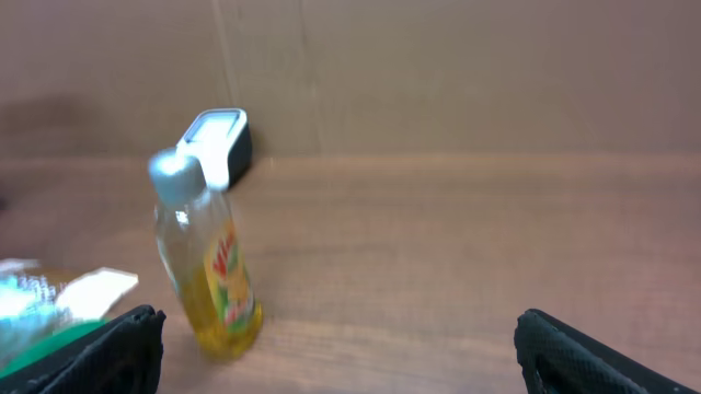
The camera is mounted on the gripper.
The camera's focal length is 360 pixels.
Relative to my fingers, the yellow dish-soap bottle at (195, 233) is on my left.
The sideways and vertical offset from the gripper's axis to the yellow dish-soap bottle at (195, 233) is 4.0 inches to the left and 2.0 inches down.
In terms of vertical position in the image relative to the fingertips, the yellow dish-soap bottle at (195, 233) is further up.
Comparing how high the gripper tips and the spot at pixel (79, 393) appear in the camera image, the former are higher.
